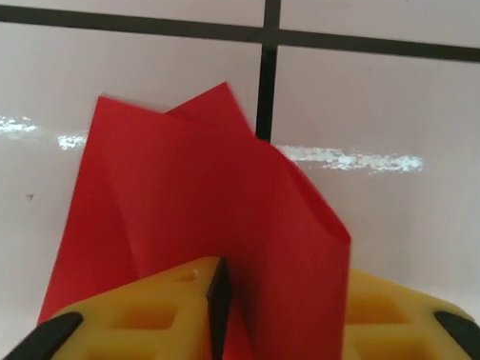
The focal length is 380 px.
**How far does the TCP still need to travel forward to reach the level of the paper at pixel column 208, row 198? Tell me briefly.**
Estimated 0.6 centimetres.

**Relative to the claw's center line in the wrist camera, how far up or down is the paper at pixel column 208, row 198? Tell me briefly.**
Roughly 1.9 centimetres up.

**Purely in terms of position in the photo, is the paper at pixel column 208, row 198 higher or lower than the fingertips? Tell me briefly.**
In the photo, the paper at pixel column 208, row 198 appears higher than the fingertips.

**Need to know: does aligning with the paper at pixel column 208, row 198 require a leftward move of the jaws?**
yes

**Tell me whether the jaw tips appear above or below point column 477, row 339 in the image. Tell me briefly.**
In the image, the jaw tips are above point column 477, row 339.

